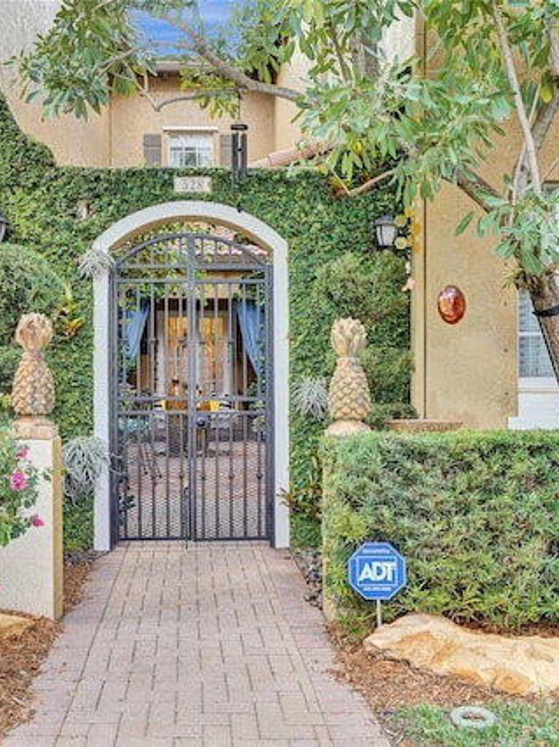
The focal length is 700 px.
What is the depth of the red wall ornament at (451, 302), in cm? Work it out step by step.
Edges: (451, 284), (451, 325)
Physical span ≈ 39.8 cm
Span in pixels = 325 − 284 = 41 px
Distance = focal length × physical span / span in pixels = 700 × 39.8 / 41 = 679.5 cm
